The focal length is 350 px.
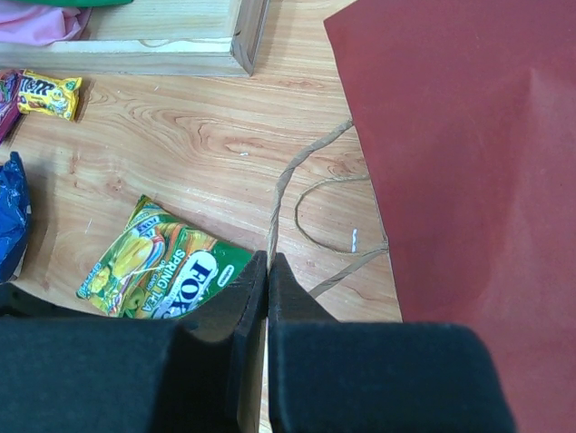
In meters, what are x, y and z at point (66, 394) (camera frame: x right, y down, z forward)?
(-0.018, 0.015, 0.029)

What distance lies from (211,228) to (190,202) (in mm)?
43

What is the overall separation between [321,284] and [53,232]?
384mm

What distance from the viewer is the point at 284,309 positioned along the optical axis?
0.08m

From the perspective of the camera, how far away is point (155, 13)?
1.530 ft

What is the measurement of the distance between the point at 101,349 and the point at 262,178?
0.36m

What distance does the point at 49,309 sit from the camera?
0.27 metres

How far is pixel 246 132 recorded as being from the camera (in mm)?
397

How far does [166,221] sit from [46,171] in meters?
0.25

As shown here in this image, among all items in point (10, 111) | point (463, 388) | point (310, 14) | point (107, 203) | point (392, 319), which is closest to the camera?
point (463, 388)

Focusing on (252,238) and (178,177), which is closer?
(252,238)

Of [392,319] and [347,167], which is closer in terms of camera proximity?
[392,319]

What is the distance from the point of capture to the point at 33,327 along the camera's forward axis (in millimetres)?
33

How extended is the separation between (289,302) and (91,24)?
58.8 centimetres

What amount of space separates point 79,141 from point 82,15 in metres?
0.18

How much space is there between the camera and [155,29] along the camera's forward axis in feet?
1.52

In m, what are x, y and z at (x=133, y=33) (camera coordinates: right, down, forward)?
(-0.211, -0.251, 0.475)

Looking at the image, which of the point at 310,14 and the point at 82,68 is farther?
the point at 82,68

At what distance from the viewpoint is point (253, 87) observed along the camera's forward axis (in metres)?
0.40

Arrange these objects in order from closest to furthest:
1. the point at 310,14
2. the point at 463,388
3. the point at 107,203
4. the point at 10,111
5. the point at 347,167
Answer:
the point at 463,388 < the point at 347,167 < the point at 310,14 < the point at 107,203 < the point at 10,111

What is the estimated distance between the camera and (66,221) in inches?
18.64

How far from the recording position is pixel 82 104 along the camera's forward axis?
1.625ft

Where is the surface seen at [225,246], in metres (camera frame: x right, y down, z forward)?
(-0.065, 0.031, 0.367)
